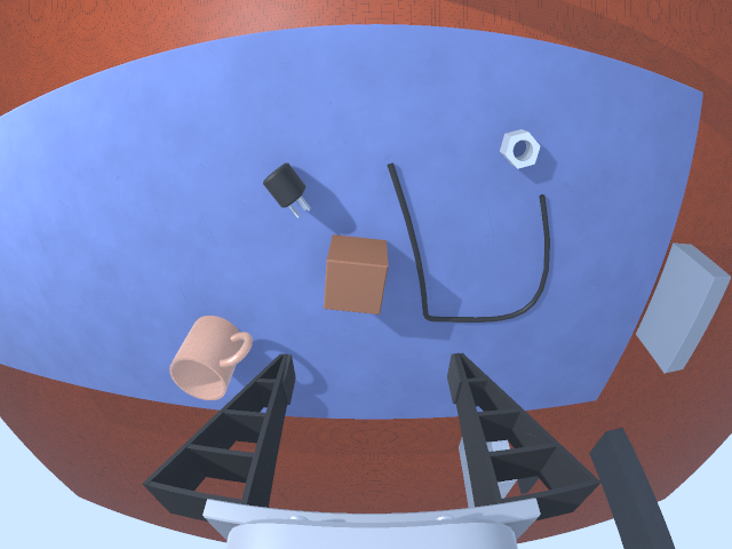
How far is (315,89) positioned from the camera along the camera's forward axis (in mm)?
288

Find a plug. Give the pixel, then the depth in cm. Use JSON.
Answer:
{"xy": [286, 188], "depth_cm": 29.9}

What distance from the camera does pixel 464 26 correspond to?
2.828 feet

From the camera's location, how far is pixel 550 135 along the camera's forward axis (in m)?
0.30

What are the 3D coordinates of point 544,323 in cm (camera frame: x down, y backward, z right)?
(6.3, -42.0, 23.2)

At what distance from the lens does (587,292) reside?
39.5cm

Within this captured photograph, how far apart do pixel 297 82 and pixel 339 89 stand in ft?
0.12

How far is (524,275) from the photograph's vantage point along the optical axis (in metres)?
0.38

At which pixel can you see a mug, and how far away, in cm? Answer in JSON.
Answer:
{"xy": [213, 352], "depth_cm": 37.5}

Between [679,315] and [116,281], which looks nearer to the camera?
[116,281]

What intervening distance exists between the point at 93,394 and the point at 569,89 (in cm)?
276.5

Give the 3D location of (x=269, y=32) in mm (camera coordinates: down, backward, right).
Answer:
(-214, -259, -86)

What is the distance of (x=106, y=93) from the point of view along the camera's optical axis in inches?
10.83

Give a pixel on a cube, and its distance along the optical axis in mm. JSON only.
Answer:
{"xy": [356, 275], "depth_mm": 322}

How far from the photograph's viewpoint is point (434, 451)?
76.88 inches

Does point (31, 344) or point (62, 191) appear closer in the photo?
point (62, 191)

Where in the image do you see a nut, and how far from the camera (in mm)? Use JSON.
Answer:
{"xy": [527, 153], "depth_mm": 304}

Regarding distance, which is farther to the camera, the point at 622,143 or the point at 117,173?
the point at 117,173

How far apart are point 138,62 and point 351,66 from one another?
8.54 inches

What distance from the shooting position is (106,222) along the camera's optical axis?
354 millimetres

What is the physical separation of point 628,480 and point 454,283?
2.38 m
